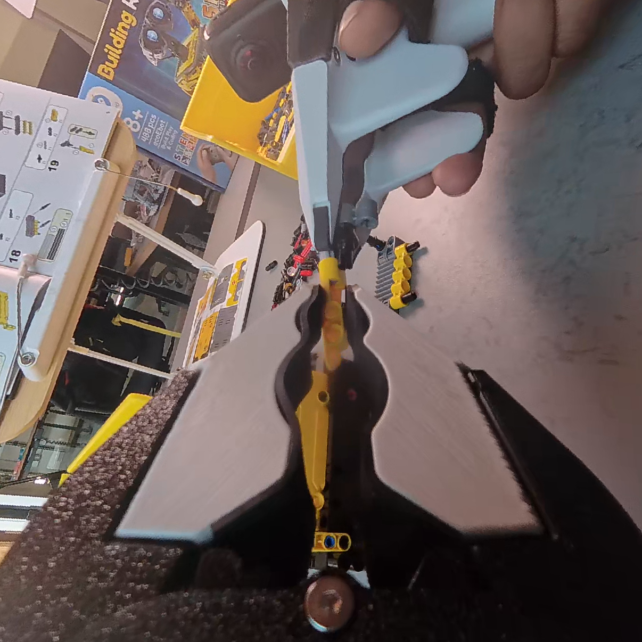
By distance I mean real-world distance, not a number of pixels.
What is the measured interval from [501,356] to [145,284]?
199.2 centimetres

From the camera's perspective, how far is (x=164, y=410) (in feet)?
0.28

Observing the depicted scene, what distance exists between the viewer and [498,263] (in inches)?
7.61

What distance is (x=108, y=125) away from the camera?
17.38 inches

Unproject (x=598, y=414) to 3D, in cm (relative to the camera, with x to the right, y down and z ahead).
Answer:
(9.3, 3.2, 13.7)

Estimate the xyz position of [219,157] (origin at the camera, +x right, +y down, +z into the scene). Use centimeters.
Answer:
(-15.8, -25.7, 69.9)

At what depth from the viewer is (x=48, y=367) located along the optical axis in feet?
1.26

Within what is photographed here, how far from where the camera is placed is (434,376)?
0.09m

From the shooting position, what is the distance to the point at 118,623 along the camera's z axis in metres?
0.05

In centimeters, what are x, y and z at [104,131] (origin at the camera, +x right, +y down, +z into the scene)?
(-21.1, -18.5, 44.0)

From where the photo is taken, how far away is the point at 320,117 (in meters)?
0.15

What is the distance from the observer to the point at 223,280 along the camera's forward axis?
0.51 meters

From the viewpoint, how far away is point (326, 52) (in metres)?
0.15

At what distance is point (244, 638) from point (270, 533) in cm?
2.1

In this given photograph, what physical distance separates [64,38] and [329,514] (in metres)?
2.13
